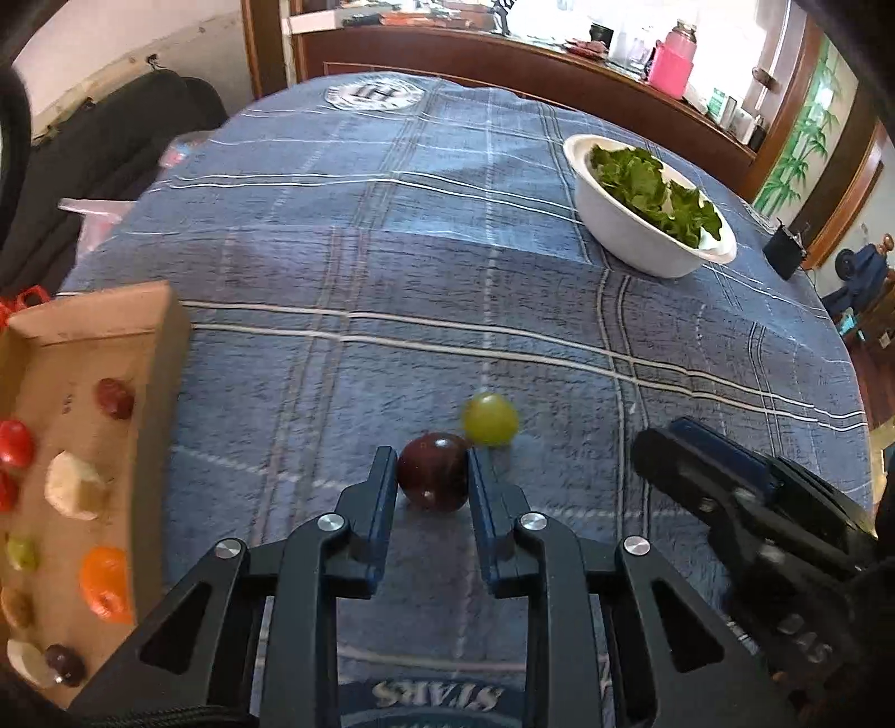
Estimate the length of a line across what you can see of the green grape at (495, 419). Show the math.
Physical size: about 2.4 cm
Edges: (461, 419), (518, 419)
Size in the image = 518 - 461 = 57 px
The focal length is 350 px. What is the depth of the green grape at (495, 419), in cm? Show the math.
Distance = focal length * physical size / size in the image = 350 * 2.4 / 57 = 14.7 cm
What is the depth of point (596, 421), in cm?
15.2
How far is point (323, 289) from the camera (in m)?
0.18
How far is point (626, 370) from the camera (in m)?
0.17
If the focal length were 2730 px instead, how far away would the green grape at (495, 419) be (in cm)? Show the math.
Distance = focal length * physical size / size in the image = 2730 * 2.4 / 57 = 114.9 cm
